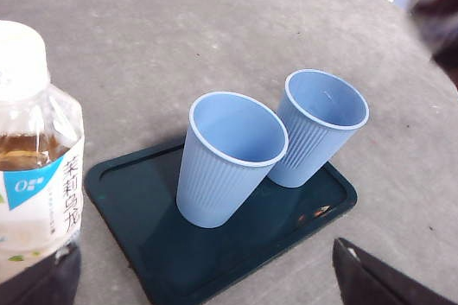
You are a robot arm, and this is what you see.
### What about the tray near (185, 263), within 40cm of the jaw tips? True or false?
true

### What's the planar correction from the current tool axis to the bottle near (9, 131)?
left by 8.4cm, then up by 2.3cm

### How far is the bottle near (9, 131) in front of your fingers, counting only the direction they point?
5.4cm

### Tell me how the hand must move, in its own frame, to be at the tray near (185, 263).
left by 2.1cm, then down by 13.6cm, then forward by 18.5cm

